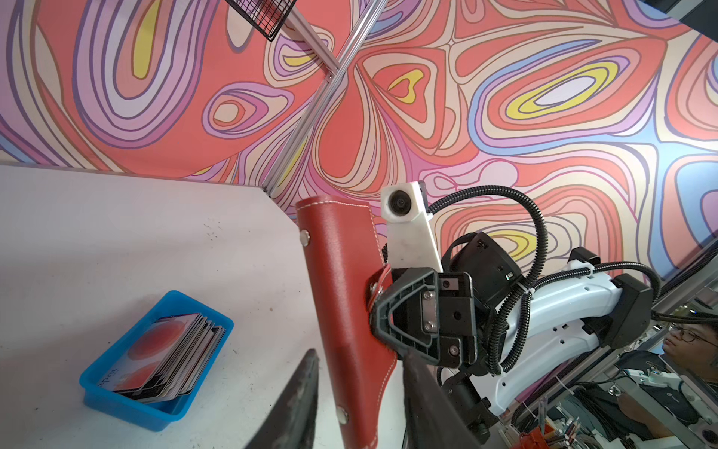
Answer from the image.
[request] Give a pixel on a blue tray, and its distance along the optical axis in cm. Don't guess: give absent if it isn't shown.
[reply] [97, 384], 24.2 cm
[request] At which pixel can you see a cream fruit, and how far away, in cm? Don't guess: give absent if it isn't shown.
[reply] absent
